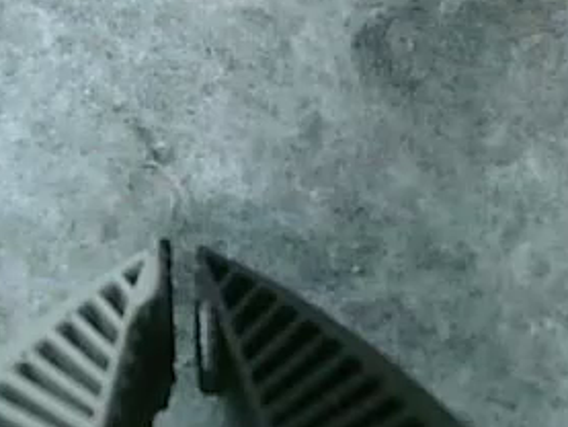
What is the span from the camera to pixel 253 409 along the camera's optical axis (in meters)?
0.102

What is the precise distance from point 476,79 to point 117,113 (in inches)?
2.53

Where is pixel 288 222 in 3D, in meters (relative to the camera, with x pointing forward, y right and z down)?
(0.158, 0.001, 0.002)

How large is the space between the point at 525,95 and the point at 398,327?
0.158 ft

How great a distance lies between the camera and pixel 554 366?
16.1 centimetres

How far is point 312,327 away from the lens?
0.116m

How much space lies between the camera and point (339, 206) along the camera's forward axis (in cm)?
16.0

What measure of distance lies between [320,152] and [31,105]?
0.050m

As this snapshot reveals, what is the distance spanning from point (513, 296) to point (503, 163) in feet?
0.077

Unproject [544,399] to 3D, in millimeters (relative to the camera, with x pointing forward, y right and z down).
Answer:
(160, 44, 31)

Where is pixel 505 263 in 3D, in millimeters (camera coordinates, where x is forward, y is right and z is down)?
(162, 39, 9)

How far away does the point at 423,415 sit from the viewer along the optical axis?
0.097m

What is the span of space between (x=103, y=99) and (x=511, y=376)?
84 mm

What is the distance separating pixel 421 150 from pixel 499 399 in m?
0.044

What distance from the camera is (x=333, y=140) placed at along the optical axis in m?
0.162

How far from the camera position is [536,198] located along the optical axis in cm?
16.5

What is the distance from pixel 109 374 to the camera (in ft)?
0.348

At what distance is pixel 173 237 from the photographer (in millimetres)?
155
